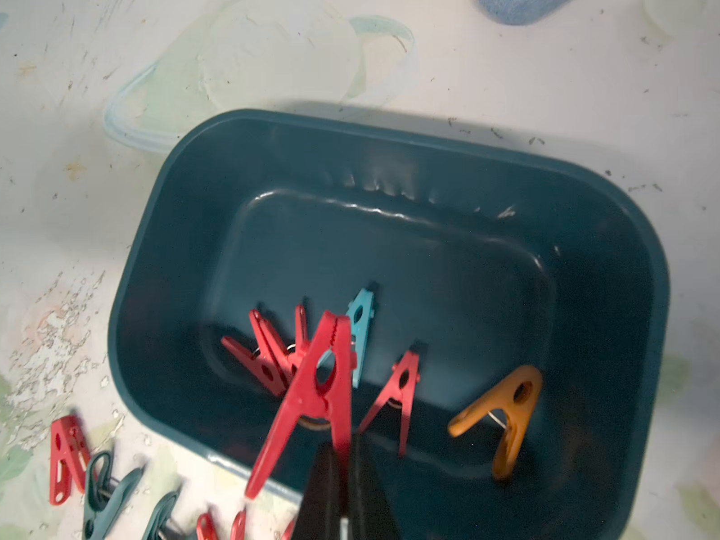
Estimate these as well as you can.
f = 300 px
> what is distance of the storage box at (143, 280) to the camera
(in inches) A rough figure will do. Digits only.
7
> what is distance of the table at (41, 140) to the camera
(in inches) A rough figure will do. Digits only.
11
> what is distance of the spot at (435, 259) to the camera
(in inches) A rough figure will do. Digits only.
8
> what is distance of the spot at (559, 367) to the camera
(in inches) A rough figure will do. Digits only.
7
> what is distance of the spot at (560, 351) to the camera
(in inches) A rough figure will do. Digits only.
7
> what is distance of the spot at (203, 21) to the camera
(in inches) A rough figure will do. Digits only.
11
